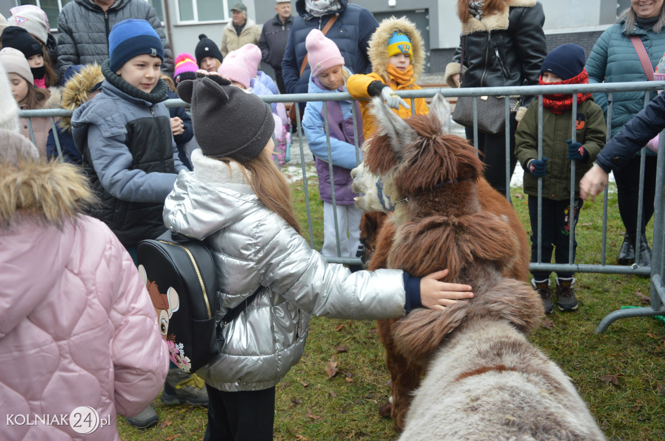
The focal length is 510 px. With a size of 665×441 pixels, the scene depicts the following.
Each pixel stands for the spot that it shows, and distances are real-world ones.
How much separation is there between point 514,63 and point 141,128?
3284 millimetres

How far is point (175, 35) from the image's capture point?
16.2 metres

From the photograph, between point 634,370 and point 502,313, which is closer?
point 502,313

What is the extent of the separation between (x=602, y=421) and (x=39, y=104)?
4825 mm

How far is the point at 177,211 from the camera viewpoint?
80.3 inches

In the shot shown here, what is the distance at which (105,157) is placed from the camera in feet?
9.92

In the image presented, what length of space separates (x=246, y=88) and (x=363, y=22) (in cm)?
139

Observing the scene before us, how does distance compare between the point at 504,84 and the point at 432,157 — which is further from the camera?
the point at 504,84

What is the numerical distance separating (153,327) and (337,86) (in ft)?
10.2

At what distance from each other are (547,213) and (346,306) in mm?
2788

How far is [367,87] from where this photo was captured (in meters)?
3.56

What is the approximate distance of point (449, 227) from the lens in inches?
79.4

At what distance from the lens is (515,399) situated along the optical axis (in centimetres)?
141

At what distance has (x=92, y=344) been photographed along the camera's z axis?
1530mm

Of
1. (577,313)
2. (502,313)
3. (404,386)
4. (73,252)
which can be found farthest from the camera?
(577,313)

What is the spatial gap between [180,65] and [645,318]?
18.2ft

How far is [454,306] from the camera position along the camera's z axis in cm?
193

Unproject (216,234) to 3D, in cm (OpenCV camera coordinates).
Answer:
(-47, 6, 206)

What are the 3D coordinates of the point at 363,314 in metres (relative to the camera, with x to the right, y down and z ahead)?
(0.12, 0.38, 2.04)

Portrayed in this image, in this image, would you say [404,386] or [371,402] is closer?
[404,386]

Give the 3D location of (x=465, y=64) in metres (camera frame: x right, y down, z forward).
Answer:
(1.29, -1.51, 4.96)

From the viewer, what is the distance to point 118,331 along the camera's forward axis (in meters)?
1.64

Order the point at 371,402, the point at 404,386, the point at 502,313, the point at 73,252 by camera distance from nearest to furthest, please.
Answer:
1. the point at 73,252
2. the point at 502,313
3. the point at 404,386
4. the point at 371,402
